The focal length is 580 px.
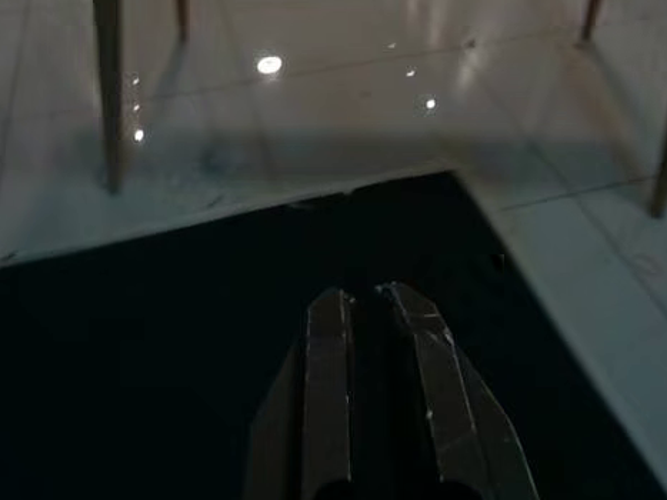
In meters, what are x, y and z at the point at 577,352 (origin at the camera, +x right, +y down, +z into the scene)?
(0.374, 0.156, 0.898)

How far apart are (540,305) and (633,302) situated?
0.156m

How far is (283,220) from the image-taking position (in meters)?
1.049

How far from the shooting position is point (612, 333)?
3.020 ft

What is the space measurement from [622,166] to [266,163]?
70.3cm

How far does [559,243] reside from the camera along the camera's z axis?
3.365 ft

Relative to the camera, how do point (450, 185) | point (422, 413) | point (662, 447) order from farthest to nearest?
point (450, 185) → point (662, 447) → point (422, 413)

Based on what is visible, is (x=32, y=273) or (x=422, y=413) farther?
(x=32, y=273)

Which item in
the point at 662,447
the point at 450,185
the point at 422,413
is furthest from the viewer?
the point at 450,185

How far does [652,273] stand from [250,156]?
0.760 m

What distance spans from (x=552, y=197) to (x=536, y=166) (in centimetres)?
8.6

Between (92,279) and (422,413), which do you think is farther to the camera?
(92,279)

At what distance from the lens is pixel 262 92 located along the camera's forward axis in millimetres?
1295

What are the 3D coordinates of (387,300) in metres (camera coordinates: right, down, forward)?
(0.009, 0.008, 0.096)

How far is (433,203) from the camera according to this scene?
1079 mm

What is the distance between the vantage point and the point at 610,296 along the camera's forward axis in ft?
3.151

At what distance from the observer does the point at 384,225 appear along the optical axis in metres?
1.044

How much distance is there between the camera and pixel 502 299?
0.951 m

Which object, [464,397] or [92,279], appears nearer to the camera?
[464,397]

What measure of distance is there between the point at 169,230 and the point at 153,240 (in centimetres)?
3.3

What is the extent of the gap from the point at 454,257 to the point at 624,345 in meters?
0.293

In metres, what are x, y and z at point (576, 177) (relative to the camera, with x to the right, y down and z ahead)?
(0.471, -0.140, 1.128)

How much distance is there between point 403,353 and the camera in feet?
0.281
